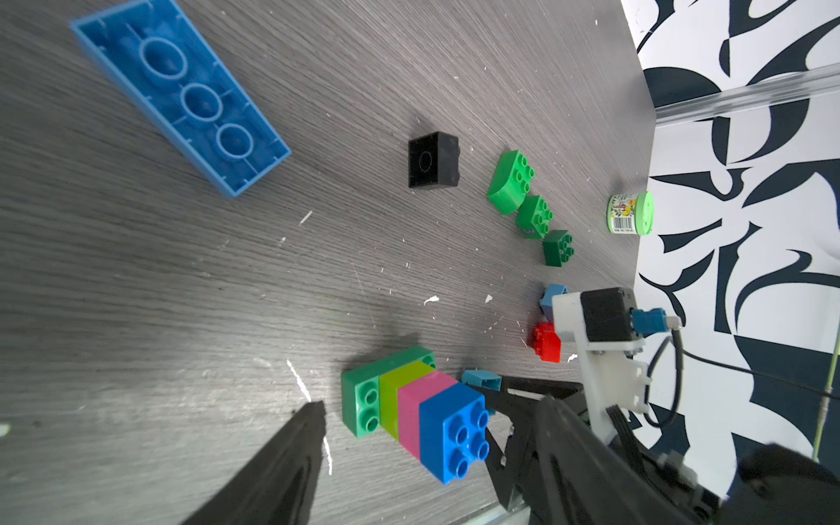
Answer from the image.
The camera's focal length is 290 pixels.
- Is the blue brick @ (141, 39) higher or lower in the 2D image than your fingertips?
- higher
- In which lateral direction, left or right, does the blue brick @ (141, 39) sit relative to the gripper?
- left
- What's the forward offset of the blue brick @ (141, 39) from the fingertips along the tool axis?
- 2.5 inches
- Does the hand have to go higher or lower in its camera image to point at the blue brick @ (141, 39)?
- up
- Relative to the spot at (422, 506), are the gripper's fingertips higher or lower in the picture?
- higher
